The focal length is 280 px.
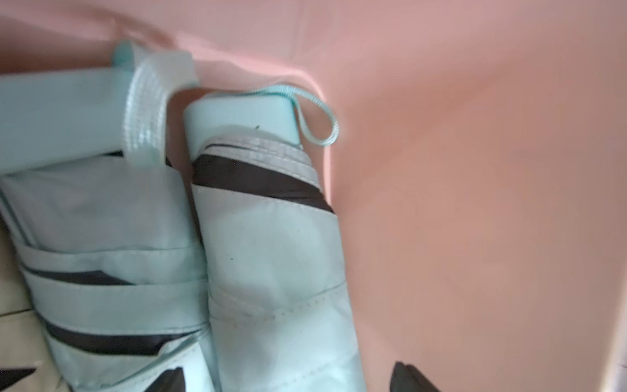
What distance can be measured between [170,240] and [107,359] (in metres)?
0.046

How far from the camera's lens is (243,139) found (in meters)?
0.118

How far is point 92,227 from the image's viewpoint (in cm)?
8.9

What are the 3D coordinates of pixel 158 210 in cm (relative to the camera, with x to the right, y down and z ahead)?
(-5.9, 0.5, 10.1)

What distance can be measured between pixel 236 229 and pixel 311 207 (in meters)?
0.034

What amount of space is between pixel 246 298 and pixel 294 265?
0.024 meters

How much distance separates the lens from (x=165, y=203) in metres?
0.103

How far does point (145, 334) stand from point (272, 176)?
3.04 inches

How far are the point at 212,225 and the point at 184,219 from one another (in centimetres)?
1.2

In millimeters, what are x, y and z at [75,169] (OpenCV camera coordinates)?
(-79, -8, 87)

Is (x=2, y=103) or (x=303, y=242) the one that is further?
(x=303, y=242)

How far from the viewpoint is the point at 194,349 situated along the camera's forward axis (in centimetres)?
10.9

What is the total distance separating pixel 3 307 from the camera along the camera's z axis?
0.263ft

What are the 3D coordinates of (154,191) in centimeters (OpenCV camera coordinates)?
(-6.0, -0.1, 10.0)

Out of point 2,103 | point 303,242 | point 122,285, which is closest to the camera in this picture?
point 2,103

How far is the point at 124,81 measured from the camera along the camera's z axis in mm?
85

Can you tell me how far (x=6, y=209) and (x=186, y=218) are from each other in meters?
0.055

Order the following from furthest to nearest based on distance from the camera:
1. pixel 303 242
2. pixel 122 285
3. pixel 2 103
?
pixel 303 242
pixel 122 285
pixel 2 103

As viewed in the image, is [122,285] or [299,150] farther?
[299,150]

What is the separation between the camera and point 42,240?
8.4 centimetres

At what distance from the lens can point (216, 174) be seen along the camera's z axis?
0.374 feet

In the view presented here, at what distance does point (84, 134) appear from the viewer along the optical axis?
0.273 feet
